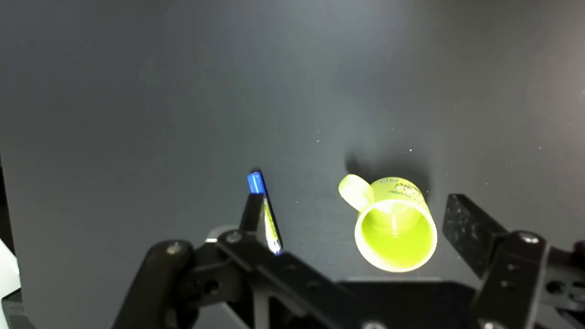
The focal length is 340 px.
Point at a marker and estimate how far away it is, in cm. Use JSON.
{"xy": [254, 177], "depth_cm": 47.9}
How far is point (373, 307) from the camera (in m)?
0.077
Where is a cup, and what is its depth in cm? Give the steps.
Location: (395, 234)
Opposite edges: (377, 179), (407, 271)
Apparent span = √((407 - 377)² + (271 - 179)²) = 97 px
Actual span ≈ 11.7 cm
Distance from the camera = focal length · actual span / apparent span = 340 · 11.7 / 97 = 41.0 cm
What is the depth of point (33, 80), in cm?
54.5
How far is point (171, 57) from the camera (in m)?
0.479
